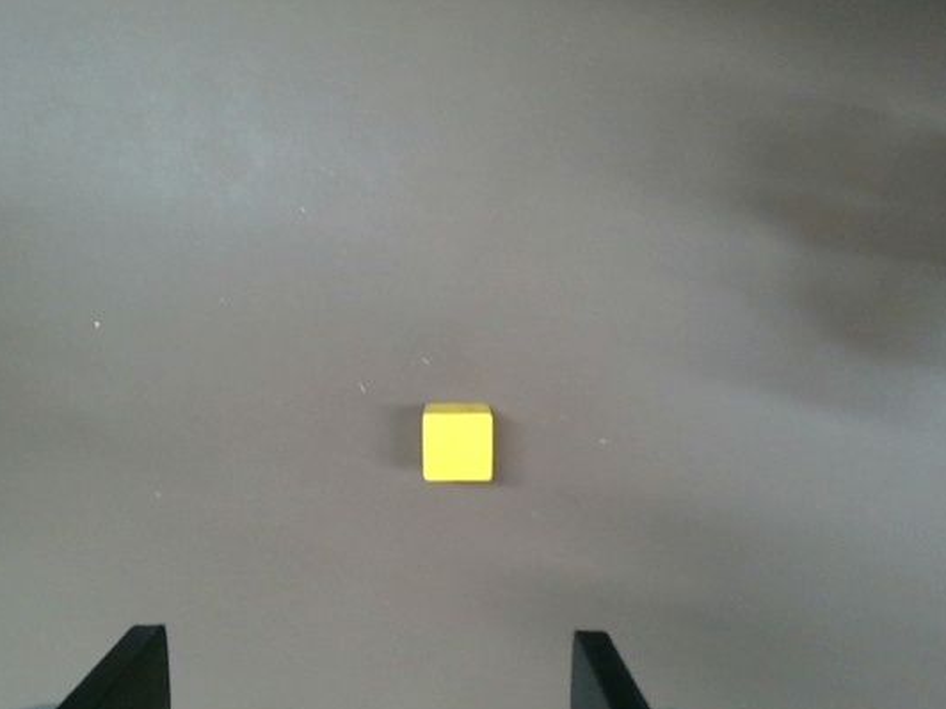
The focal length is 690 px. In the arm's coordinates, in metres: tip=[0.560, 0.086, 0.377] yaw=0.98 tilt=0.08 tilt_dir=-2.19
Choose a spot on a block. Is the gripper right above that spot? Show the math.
Block: pixel (457, 446)
Where the gripper would land: (441, 427)
Offset right in the picture ≈ 0.012 m
Offset up in the picture ≈ -0.014 m
Picture right, in the arm's axes = (cos(yaw), sin(yaw)) = (cos(0.98), sin(0.98)) = (0.557, 0.830)
Picture up, in the arm's axes = (-sin(yaw), cos(yaw)) = (-0.830, 0.557)
Move = offset right × picture right + offset up × picture up = 0.012 × (0.557, 0.830) + (-0.014) × (-0.830, 0.557) = (0.018, 0.002) m
Goal = tip + move = (0.560, 0.086) + (0.018, 0.002) = (0.578, 0.088) m
Distance to move = √(0.018² + 0.002²) = 0.018 m
Lined up (within 0.02 m)? 0.018 < 0.02, so yes
